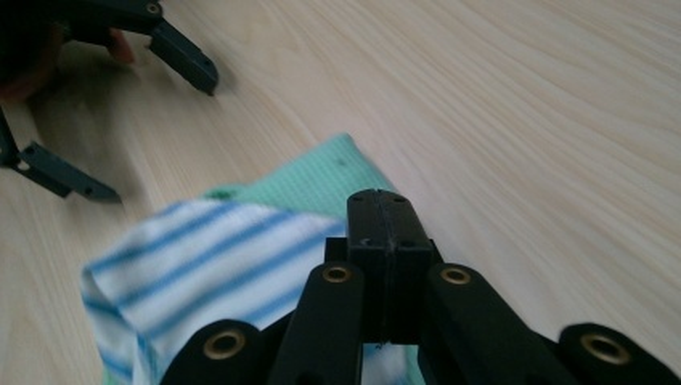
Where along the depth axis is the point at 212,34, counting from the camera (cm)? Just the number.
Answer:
24.1
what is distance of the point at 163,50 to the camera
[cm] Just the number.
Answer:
19.6
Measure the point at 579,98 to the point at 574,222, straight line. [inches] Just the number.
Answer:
2.9
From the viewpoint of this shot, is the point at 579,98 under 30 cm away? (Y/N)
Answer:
Y
